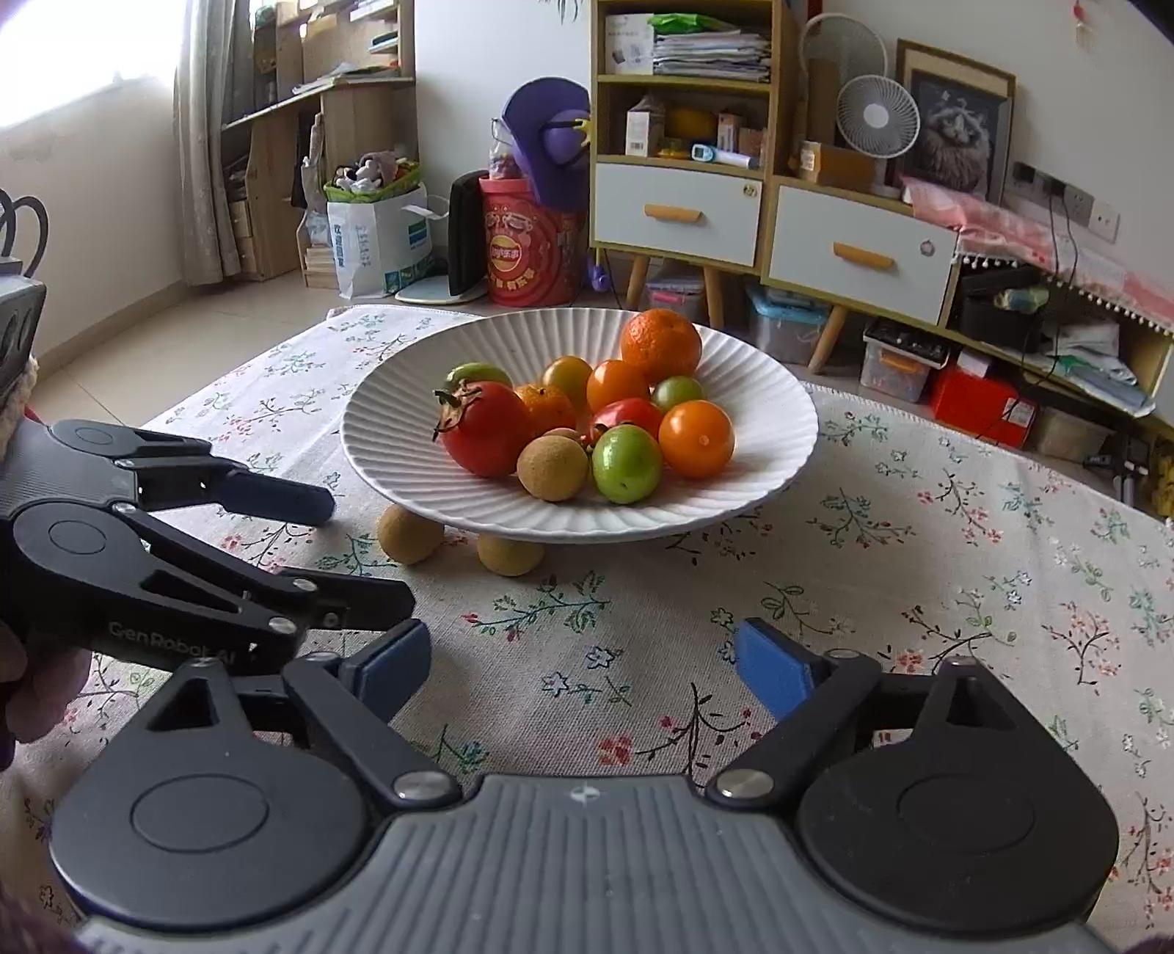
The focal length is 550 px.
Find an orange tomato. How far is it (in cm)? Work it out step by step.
Position in the image: (695, 435)
Opposite edges: (686, 401), (708, 476)
Span in pixels = sqrt((708 - 686)**2 + (476 - 401)**2) = 78 px
Actual span ~ 2.9 cm
Distance = focal length * actual span / span in pixels = 550 * 2.9 / 78 = 20.4 cm
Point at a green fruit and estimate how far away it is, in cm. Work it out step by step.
Position in the image: (625, 461)
Opposite edges: (614, 427), (639, 500)
Span in pixels = sqrt((639 - 614)**2 + (500 - 427)**2) = 77 px
Actual span ~ 2.8 cm
Distance = focal length * actual span / span in pixels = 550 * 2.8 / 77 = 20.0 cm
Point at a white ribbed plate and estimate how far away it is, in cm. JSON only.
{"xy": [389, 419], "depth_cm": 22.5}
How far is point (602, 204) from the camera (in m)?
1.036
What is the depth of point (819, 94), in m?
0.789
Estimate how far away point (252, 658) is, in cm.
10.3
